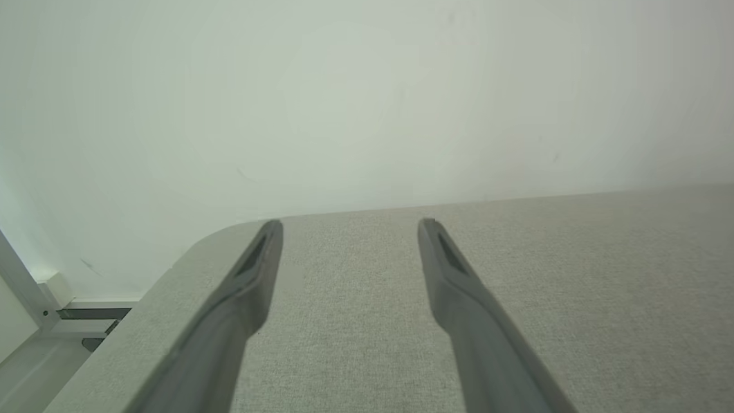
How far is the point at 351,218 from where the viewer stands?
0.492 meters

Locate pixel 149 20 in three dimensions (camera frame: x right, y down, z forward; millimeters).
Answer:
(-381, -329, 569)

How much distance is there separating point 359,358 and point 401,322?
0.158 ft

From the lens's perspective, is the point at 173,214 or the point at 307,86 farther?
the point at 173,214

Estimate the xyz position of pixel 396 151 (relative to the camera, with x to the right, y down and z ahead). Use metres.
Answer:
(0.055, -0.102, 0.636)

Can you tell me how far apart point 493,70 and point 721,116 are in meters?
0.407

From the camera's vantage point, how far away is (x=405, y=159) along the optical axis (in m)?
0.640

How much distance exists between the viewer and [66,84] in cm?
61.8

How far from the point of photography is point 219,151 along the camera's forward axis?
65.1cm

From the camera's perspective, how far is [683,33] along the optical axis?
53.8cm

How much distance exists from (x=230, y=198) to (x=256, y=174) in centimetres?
8.4

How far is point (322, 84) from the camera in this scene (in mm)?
597

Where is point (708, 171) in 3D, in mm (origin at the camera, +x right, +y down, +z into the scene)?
(628, -65, 623)

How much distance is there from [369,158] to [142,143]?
1.516 feet

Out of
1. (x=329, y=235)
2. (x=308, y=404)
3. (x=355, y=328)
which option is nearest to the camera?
(x=308, y=404)

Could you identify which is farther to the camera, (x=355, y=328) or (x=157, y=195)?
(x=157, y=195)

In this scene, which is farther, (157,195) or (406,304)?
(157,195)

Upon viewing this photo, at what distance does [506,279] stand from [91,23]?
792mm

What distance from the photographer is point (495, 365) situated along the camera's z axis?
67 mm

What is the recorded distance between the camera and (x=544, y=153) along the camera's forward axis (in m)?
0.625

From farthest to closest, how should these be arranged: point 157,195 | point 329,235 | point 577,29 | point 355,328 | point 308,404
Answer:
point 157,195 > point 577,29 > point 329,235 > point 355,328 > point 308,404

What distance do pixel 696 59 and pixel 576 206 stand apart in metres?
0.375

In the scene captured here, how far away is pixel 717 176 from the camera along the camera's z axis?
62.5cm
